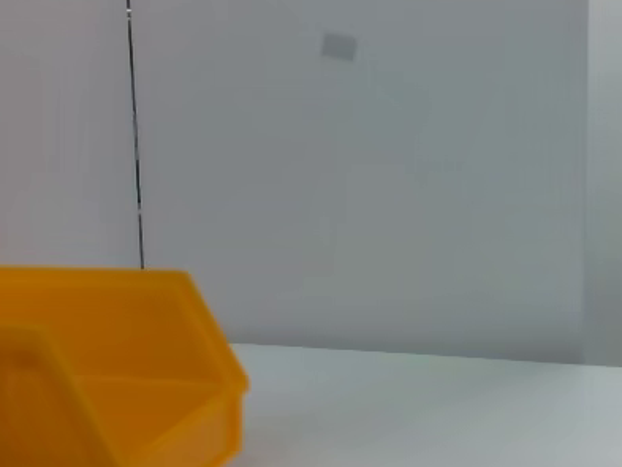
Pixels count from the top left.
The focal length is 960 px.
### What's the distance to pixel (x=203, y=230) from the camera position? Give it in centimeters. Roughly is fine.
Maybe 88 centimeters.

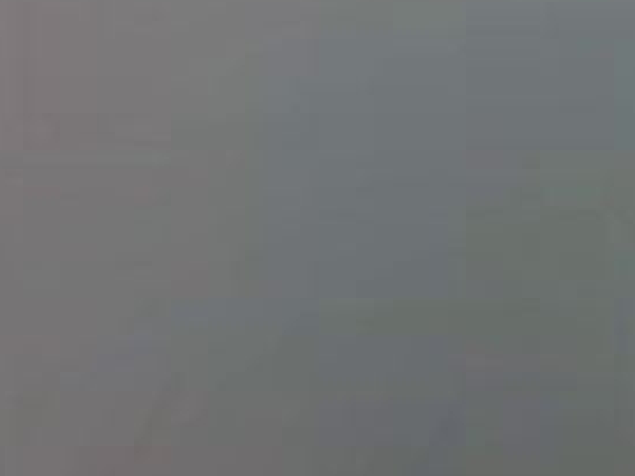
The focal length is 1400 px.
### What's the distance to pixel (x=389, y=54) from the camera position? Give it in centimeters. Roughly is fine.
Maybe 31 centimeters.

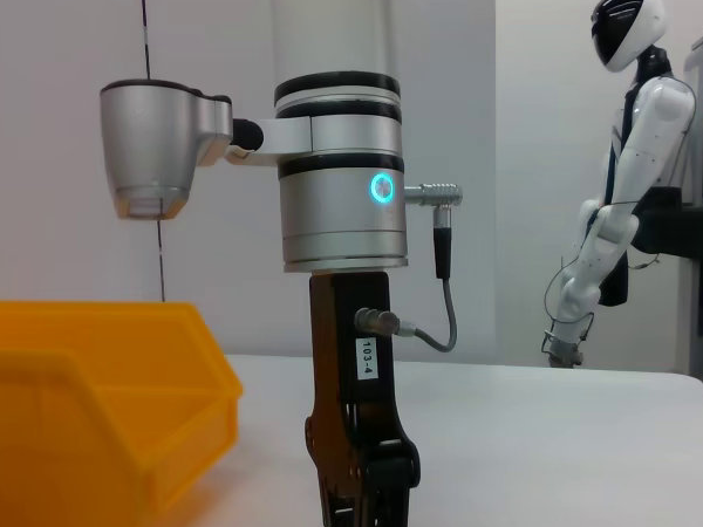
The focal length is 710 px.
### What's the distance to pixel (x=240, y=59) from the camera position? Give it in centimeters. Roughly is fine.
Maybe 82 centimeters.

